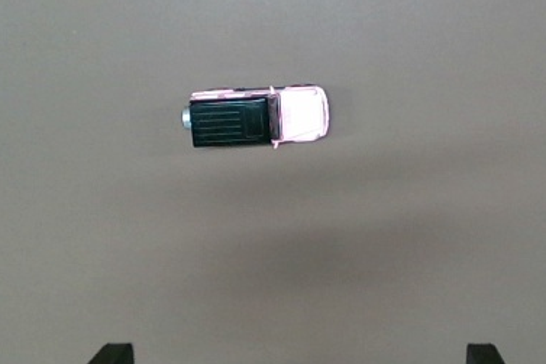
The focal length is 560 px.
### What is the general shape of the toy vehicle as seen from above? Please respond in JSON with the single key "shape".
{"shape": "rectangular"}

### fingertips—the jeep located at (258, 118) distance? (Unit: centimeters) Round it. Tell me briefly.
Approximately 34 cm.

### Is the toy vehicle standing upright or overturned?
The toy vehicle is standing upright with its roof facing the camera.

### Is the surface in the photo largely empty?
Yes, it is.

